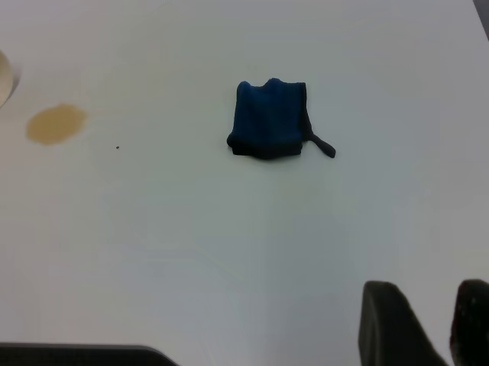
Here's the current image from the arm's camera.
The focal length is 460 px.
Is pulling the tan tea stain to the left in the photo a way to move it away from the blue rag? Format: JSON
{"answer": "yes"}
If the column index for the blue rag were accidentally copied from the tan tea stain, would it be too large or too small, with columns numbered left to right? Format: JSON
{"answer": "too small"}
